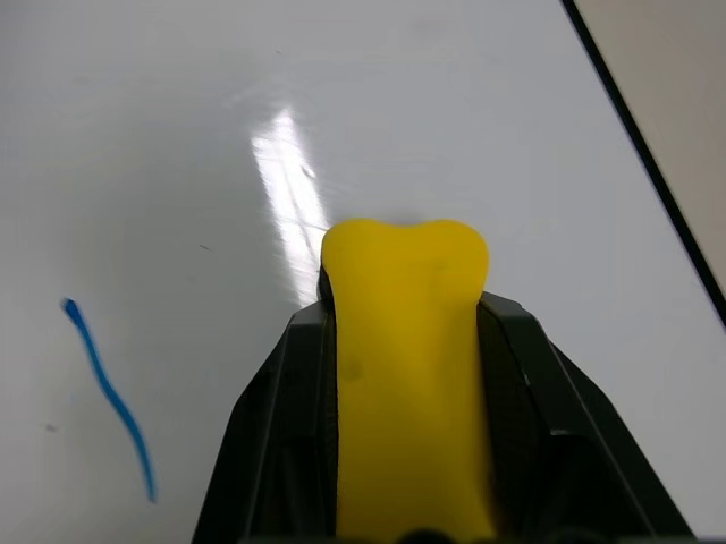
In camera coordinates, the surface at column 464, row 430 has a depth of 7.8 centimetres.
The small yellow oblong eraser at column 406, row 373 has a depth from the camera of 8.2 centimetres.
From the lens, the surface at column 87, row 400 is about 10.2 centimetres away.
